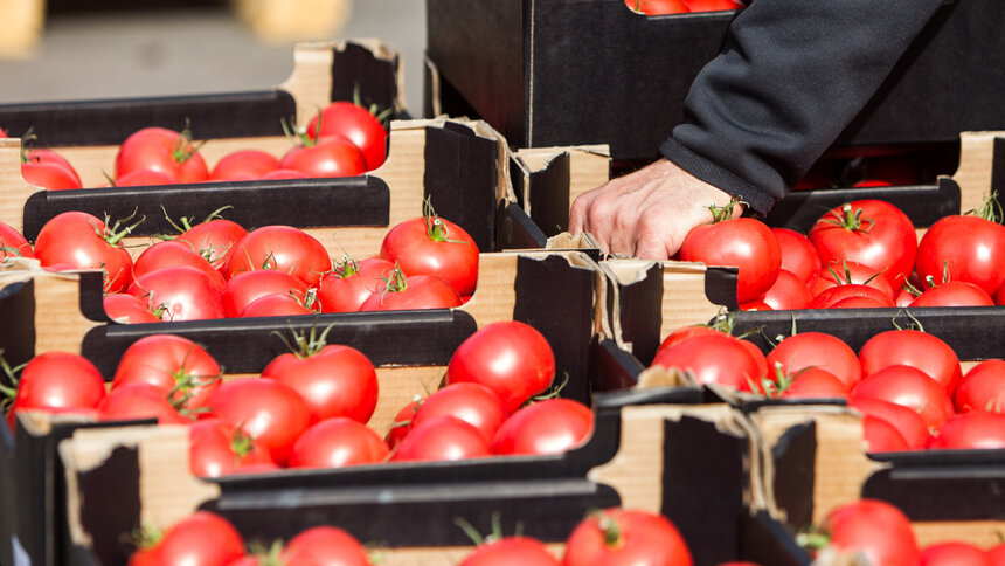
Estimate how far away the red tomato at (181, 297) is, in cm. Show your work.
Endpoints: (127, 292), (215, 287)
Actual size ≈ 6.3 cm
Size in pixels = √((215 − 127)² + (292 − 287)²) = 88 px
Focal length ≈ 3760 px
Distance from the camera = focal length × actual size ÷ size in pixels = 3760 × 6.3 ÷ 88 = 269.2 cm
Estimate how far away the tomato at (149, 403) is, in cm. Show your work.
Endpoints: (99, 412), (189, 419)
Actual size ≈ 6.1 cm
Size in pixels = √((189 − 99)² + (419 − 412)²) = 90 px
Distance from the camera = focal length × actual size ÷ size in pixels = 3760 × 6.1 ÷ 90 = 254.8 cm
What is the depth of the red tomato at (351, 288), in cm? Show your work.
Endpoints: (322, 312), (378, 257)
Actual size ≈ 5.7 cm
Size in pixels = √((378 − 322)² + (312 − 257)²) = 78 px
Distance from the camera = focal length × actual size ÷ size in pixels = 3760 × 5.7 ÷ 78 = 274.8 cm
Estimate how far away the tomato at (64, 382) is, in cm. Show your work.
Endpoints: (15, 386), (104, 385)
Actual size ≈ 6.0 cm
Size in pixels = √((104 − 15)² + (386 − 385)²) = 89 px
Distance from the camera = focal length × actual size ÷ size in pixels = 3760 × 6.0 ÷ 89 = 253.5 cm
